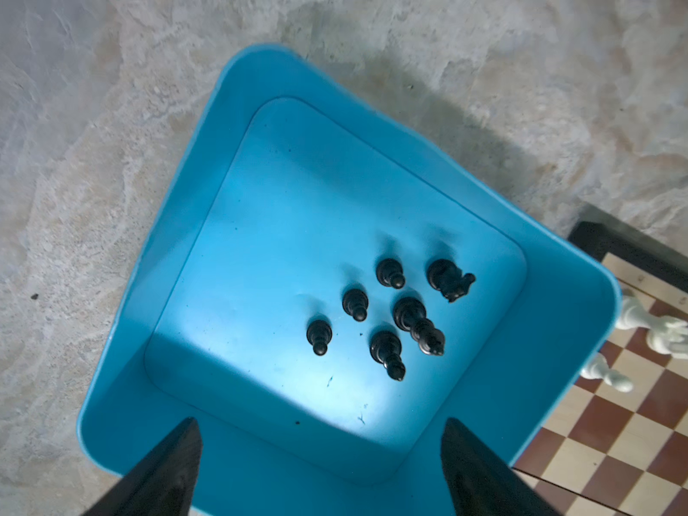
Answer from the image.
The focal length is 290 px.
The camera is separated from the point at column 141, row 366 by 16.7 cm.
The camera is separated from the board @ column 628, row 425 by 19.6 cm.
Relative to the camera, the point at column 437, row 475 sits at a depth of 17.1 cm.
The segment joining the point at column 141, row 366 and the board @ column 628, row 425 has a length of 30.6 cm.
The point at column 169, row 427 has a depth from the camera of 15.7 cm.
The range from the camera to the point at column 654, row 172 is 18.5 cm.
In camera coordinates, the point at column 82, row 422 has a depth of 11.4 cm.
